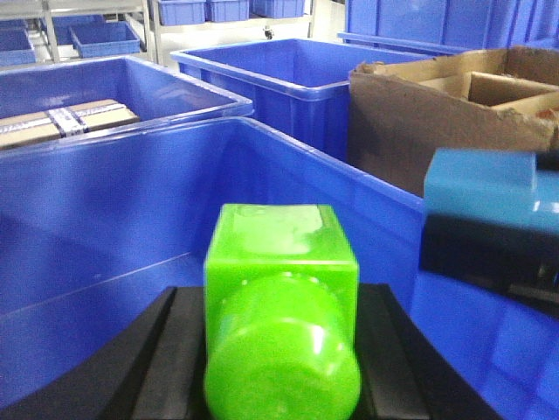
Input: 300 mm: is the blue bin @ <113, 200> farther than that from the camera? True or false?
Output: true
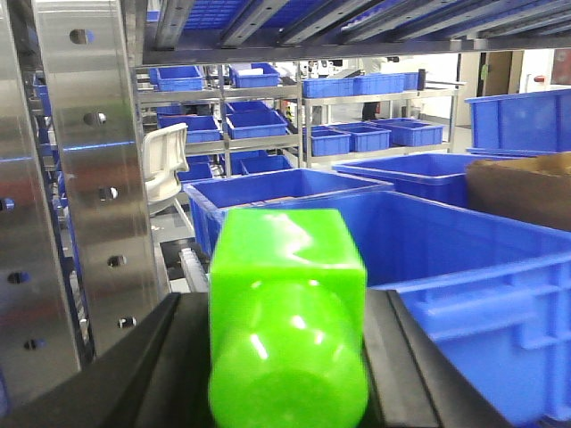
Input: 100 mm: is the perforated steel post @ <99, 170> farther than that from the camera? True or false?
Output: true
